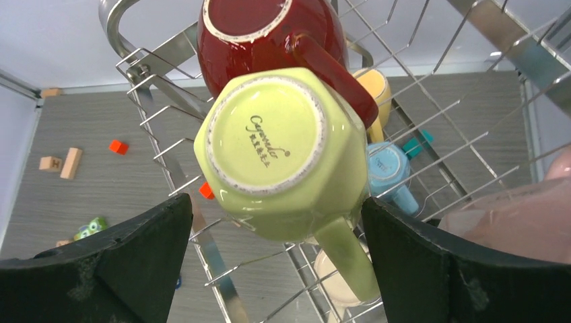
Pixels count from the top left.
If the arm carries something sideways from the pale yellow cup at (374, 81) to the red mug at (260, 35), which direction does it move across the picture, right or left? Answer in JSON. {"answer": "left"}
Suppose a light puff of air blows the pale yellow cup at (374, 81) slightly toward the camera's left. Do the pale yellow cup at (374, 81) and the red mug at (260, 35) end up further apart or closer together? Answer in JSON. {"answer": "closer together"}
